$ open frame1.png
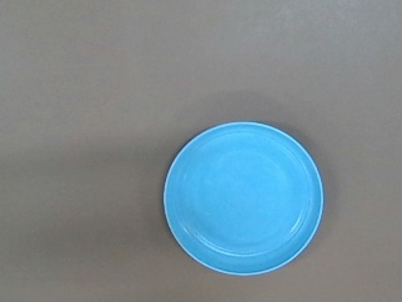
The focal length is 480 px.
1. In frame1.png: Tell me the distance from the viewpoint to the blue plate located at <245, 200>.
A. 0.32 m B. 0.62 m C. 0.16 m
B
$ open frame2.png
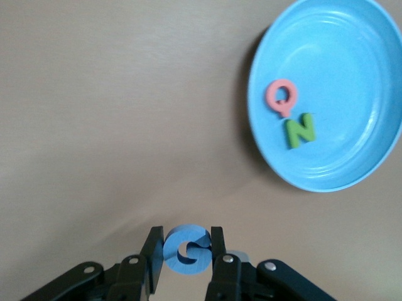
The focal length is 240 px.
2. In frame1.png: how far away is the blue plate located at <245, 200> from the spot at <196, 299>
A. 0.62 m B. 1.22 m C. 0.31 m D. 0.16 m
D
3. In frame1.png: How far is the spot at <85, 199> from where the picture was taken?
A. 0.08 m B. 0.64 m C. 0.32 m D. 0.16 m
B
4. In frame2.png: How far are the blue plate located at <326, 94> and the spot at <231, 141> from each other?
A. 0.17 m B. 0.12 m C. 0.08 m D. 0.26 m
B
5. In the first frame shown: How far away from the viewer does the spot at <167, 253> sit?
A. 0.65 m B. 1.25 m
A
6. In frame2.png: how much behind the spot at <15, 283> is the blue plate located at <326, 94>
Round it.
0.05 m
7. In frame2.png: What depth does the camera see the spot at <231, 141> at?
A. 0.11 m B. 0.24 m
B
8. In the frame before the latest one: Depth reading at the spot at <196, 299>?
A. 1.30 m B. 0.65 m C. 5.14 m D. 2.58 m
B
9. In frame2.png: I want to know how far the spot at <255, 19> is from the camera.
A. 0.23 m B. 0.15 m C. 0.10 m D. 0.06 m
A
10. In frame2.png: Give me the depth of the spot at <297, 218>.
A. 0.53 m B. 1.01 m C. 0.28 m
C
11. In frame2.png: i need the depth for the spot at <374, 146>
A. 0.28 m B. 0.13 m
A
